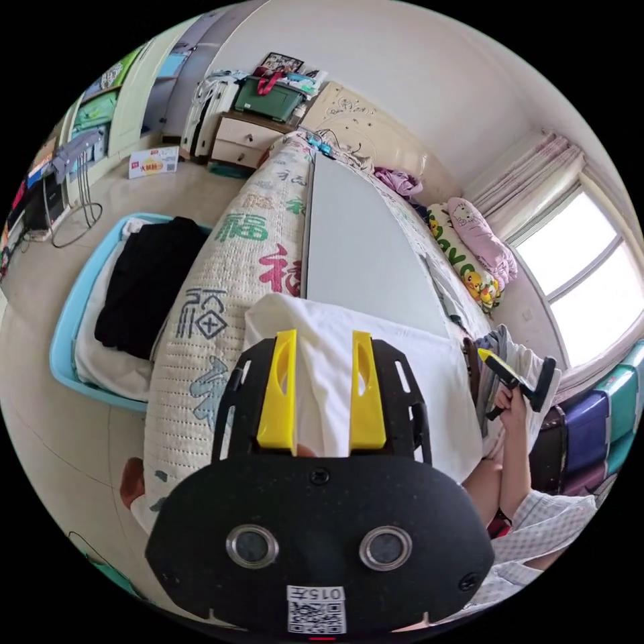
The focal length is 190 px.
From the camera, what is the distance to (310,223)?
1.375 feet

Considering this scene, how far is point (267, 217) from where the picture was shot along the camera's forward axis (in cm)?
38.1

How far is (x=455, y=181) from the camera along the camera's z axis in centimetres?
168.2

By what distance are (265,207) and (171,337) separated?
37.4 cm

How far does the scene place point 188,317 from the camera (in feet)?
0.697

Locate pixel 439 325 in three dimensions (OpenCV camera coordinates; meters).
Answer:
(0.369, -0.007, 0.535)

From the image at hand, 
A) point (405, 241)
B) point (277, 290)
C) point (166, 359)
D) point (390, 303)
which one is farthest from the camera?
point (405, 241)

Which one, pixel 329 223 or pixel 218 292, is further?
pixel 329 223

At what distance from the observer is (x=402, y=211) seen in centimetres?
122.9

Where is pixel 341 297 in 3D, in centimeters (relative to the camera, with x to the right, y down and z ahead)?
(3.2, -5.5, 34.1)

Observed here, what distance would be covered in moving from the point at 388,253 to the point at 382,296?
0.245m

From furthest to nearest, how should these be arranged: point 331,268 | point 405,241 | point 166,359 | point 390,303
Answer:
point 405,241 → point 390,303 → point 331,268 → point 166,359

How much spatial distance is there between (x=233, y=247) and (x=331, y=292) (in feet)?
0.637

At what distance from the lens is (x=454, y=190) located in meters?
1.769

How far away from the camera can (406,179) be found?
5.122 feet

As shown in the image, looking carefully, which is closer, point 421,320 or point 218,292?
point 218,292

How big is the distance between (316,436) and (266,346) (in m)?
0.155

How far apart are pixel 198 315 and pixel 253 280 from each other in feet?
0.331

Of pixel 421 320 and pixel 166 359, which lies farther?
pixel 421 320

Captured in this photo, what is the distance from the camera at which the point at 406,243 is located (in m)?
0.760

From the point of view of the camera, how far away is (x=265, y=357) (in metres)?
0.095

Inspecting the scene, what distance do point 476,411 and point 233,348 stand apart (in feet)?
2.343

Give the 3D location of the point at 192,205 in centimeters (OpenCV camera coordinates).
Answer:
(-91.6, -85.1, 95.1)
